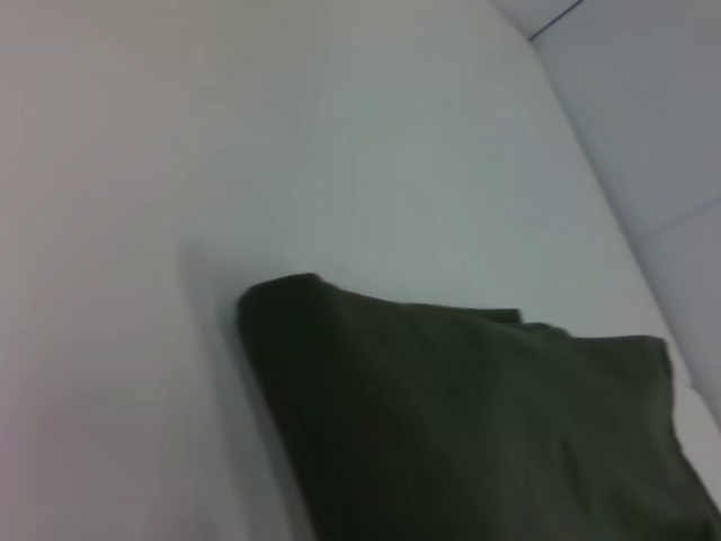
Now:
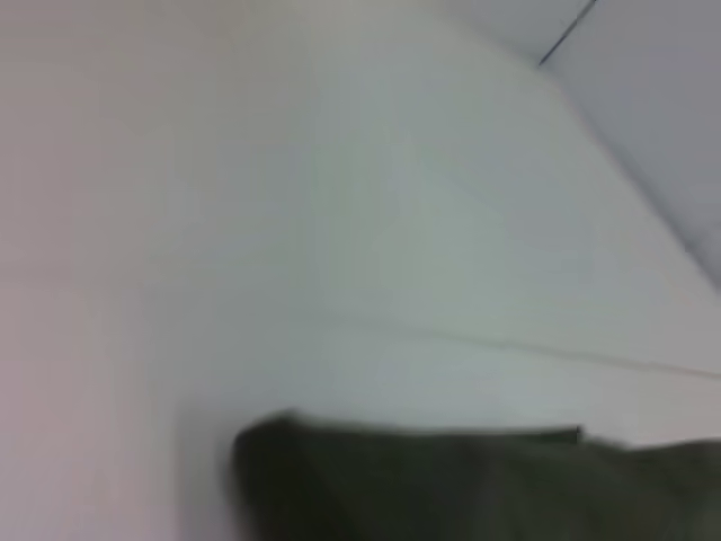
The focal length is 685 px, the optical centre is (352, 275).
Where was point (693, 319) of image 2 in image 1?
[635, 304]
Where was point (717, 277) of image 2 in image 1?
[665, 276]
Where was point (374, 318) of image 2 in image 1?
[351, 163]
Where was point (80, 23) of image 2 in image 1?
out of view
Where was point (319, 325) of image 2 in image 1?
[295, 142]
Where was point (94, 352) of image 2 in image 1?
[49, 47]
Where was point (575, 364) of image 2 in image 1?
[525, 290]
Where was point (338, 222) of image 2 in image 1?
[336, 65]
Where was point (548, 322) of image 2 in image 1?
[510, 246]
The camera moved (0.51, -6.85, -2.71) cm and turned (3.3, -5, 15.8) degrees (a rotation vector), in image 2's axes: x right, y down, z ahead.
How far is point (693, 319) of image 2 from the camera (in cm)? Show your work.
Match in image 1: (635, 304)
Lens distortion: small
Corrected for the turn = (635, 304) rotated by (-3.3, 5, -15.8) degrees = (710, 255)
Parallax in y = 255 − 319 = -64 px
Pixels from centre = 255 − 275 = -20 px
Depth = (focal length × move down − pixels from centre × move ahead) / parallax = (685 × (-6.85) − (-20) × (-2.71)) / (-64) = (-4692.25 − 54.2) / (-64) = -4746.45 / (-64) = 74.2 cm
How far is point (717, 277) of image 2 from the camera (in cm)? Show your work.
Match in image 1: (665, 276)
Lens distortion: small
Corrected for the turn = (665, 276) rotated by (-3.3, 5, -15.8) degrees = (732, 218)
Parallax in y = 218 − 277 = -59 px
Pixels from centre = 218 − 275 = -57 px
Depth = (focal length × move down − pixels from centre × move ahead) / parallax = (685 × (-6.85) − (-57) × (-2.71)) / (-59) = (-4692.25 − 154.47) / (-59) = -4846.72 / (-59) = 82.1 cm
